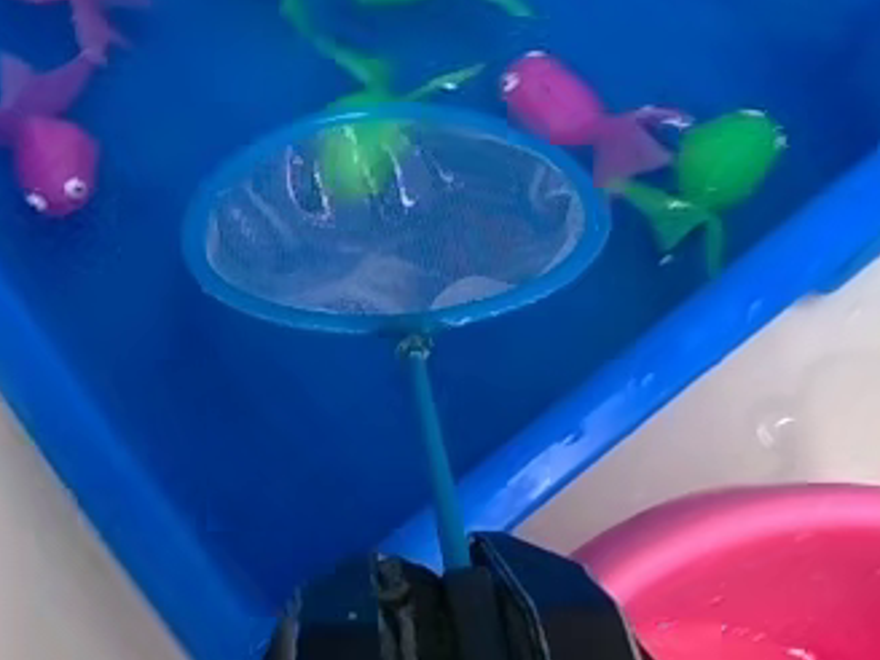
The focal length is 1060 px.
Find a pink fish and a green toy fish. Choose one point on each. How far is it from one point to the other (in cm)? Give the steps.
Pink fish: at (543, 92), depth ≈ 23.5 cm
Green toy fish: at (728, 154), depth ≈ 23.3 cm
Offset across the image ≈ 4.3 cm
Depth offset = 23.5 − 23.3 = 0.2 cm
Total distance = √(offset across the image² + depth offset²) = √(4.3² + 0.2²) = 4.3 cm
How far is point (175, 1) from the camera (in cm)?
24.5
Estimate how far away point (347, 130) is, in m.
0.20
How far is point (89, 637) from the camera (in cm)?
22.9
